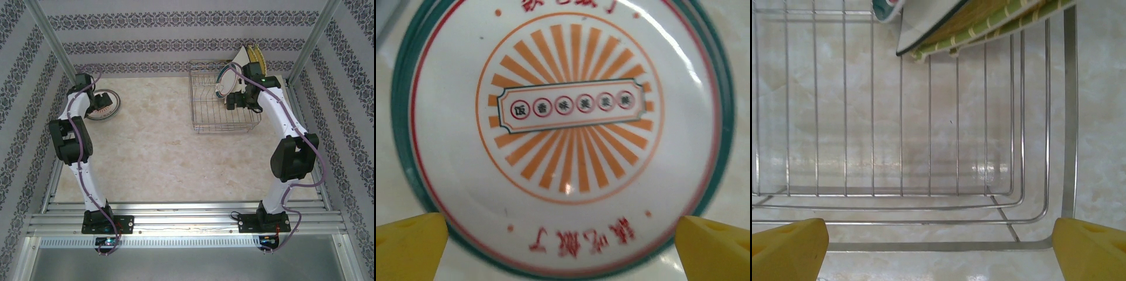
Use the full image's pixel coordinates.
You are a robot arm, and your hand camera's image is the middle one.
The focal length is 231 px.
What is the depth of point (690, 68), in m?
0.14
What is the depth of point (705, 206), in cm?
14.2
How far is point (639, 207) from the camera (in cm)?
13.9
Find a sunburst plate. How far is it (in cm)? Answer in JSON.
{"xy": [569, 117], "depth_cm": 13.7}
